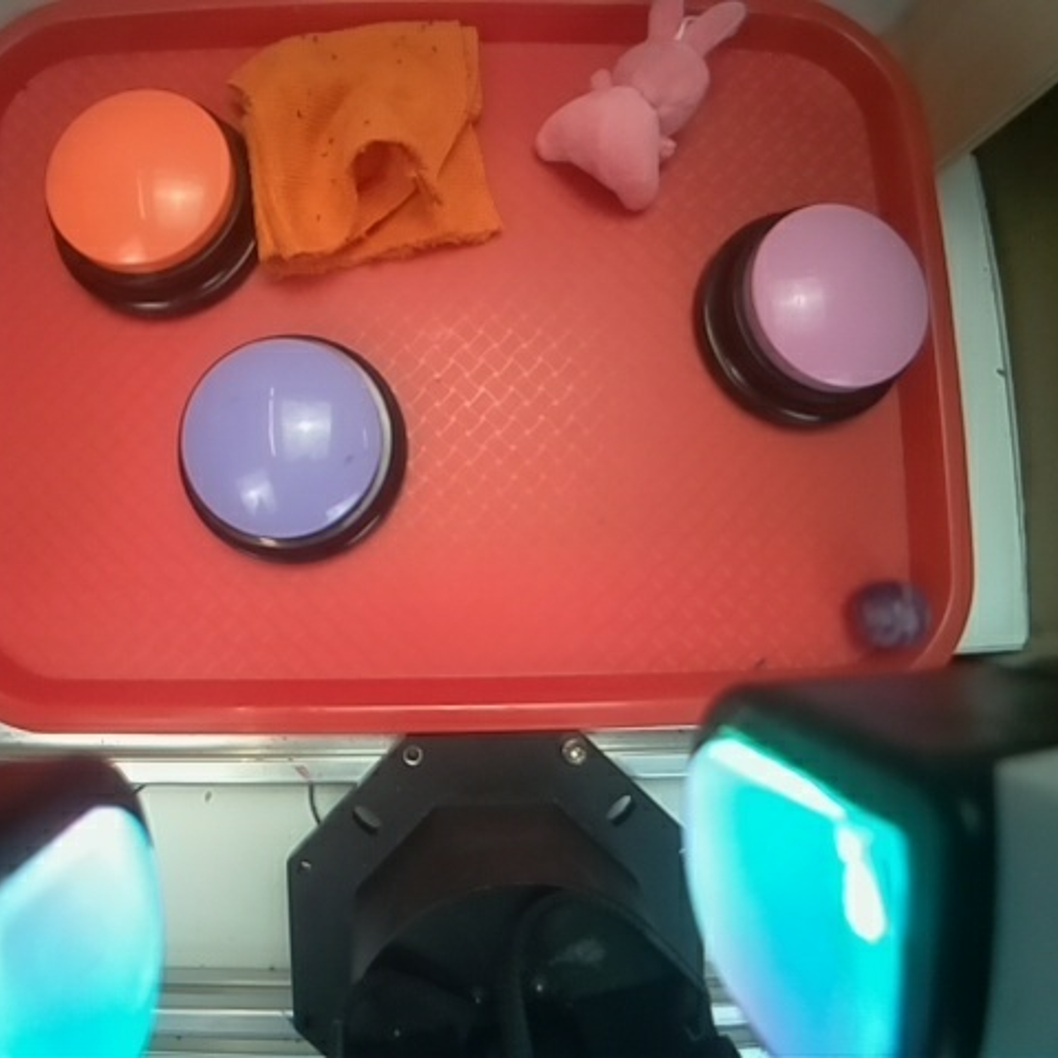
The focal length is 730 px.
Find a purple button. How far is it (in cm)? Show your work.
Location: (287, 437)
Opposite edges: (179, 448), (404, 448)
Size in the image = 404 - 179 = 225 px
Real size ≈ 8.0 cm
Depth = focal length * real size / size in the image = 730 * 8.0 / 225 = 26.0 cm
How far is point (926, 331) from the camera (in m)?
0.28
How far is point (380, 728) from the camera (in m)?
0.27
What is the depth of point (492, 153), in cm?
29.7
